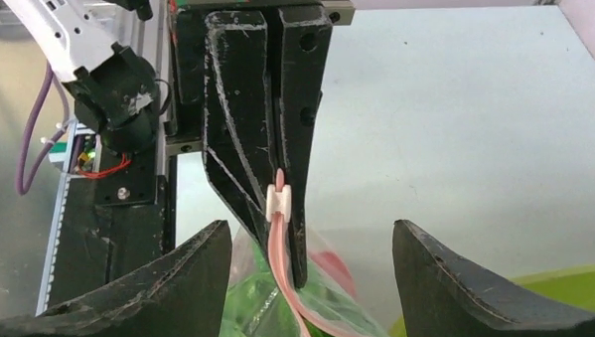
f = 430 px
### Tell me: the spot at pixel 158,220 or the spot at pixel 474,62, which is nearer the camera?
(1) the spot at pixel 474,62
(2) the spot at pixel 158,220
2

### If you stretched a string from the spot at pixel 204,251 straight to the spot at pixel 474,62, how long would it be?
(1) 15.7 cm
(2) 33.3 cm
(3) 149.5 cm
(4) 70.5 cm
4

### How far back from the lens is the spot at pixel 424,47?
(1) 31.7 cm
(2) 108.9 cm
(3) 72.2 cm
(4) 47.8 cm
3

